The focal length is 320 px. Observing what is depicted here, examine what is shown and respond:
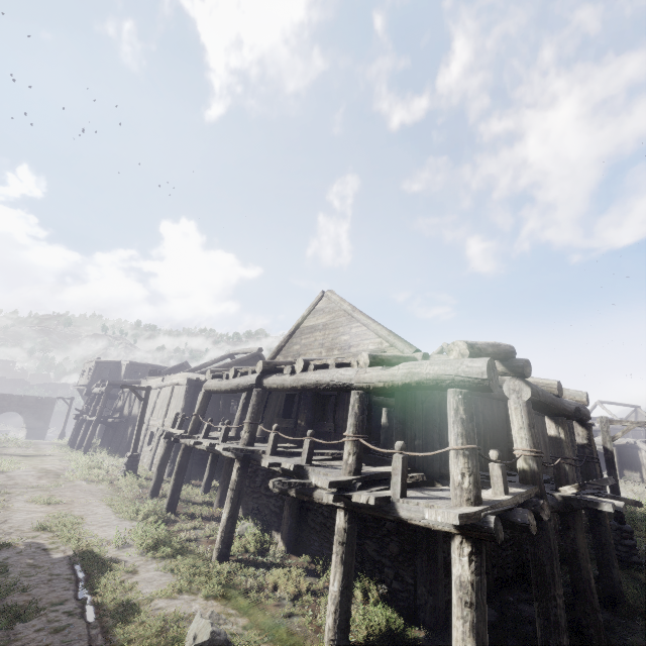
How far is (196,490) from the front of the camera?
15.2 metres

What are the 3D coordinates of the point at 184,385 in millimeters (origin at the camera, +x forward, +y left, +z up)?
(20062, 8621, -3856)

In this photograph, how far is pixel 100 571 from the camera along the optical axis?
7.21 metres

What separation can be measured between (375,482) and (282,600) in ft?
11.2

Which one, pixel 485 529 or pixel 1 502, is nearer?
pixel 485 529

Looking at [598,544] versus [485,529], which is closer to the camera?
[485,529]

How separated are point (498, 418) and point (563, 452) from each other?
2836 mm

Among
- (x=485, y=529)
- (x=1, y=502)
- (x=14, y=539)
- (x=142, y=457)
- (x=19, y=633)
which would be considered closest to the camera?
(x=485, y=529)

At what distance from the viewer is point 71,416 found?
6975cm

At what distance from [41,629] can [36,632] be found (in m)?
0.08

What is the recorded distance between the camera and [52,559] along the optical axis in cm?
767

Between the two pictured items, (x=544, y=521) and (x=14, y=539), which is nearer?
(x=544, y=521)

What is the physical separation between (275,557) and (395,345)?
704cm

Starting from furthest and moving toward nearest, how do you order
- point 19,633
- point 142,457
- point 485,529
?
point 142,457
point 19,633
point 485,529

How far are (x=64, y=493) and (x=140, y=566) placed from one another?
8146mm

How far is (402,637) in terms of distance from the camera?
6203 millimetres

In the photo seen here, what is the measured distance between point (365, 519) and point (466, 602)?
441 cm

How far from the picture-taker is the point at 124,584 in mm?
6703

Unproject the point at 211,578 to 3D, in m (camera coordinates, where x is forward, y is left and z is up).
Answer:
(7.69, 2.66, -6.09)

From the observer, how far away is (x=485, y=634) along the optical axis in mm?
4211

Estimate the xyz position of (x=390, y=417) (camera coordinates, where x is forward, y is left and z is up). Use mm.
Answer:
(17172, -3569, -5017)

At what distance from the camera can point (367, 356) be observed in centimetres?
760

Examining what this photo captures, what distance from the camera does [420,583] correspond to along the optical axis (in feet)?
22.5
